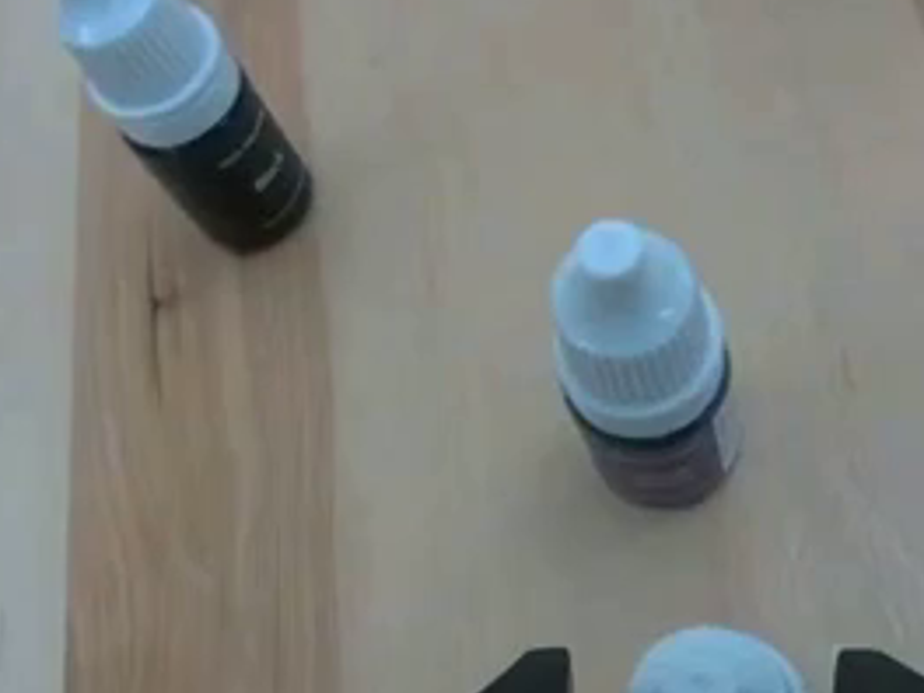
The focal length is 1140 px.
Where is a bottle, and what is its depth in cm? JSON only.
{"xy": [166, 85], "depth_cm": 13.9}
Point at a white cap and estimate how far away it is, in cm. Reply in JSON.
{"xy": [635, 313], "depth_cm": 10.6}
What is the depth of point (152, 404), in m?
0.16
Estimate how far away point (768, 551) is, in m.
0.14
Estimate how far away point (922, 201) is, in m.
0.15
